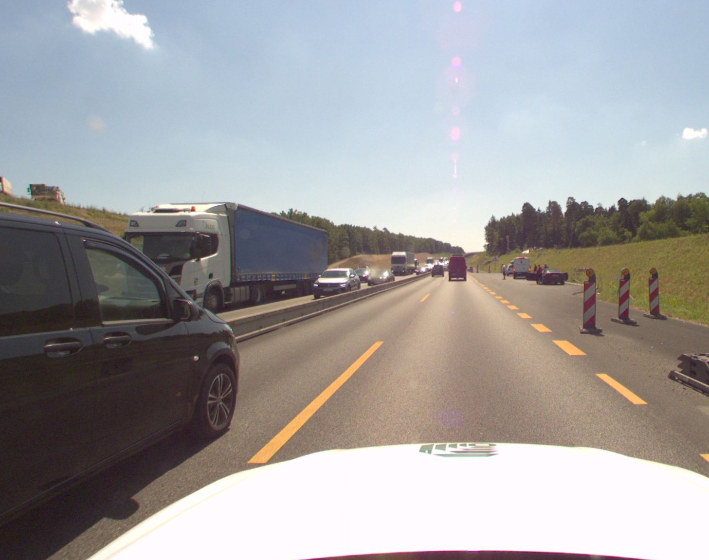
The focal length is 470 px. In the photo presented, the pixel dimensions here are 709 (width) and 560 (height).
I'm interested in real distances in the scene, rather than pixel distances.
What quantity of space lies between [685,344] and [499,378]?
15.4ft

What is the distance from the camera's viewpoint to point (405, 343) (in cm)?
972

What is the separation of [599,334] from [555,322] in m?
2.51

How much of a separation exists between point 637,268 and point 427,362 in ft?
90.1

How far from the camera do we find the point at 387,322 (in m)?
13.5

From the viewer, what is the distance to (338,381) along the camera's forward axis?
264 inches

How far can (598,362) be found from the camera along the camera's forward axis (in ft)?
22.5

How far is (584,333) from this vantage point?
9958mm

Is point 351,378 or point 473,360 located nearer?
point 351,378

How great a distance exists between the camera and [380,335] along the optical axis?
35.6 feet

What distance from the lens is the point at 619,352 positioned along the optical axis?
7606 millimetres

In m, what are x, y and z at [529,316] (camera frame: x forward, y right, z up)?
(13.87, 5.43, -1.12)

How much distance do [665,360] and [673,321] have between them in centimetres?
620

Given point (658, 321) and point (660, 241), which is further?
point (660, 241)

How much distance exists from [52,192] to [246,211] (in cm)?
7296

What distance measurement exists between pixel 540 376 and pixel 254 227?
54.6 feet

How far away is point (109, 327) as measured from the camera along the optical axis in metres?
3.13

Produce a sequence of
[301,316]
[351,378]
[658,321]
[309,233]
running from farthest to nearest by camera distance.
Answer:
[309,233]
[301,316]
[658,321]
[351,378]

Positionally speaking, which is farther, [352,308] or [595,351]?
[352,308]

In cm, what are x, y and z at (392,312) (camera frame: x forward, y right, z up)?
(1632, 142, -111)

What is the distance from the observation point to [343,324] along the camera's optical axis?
1344 centimetres

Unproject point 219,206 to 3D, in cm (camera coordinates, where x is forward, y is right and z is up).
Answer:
(1975, -501, 285)

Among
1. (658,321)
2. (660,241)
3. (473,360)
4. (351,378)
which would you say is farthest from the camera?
(660,241)
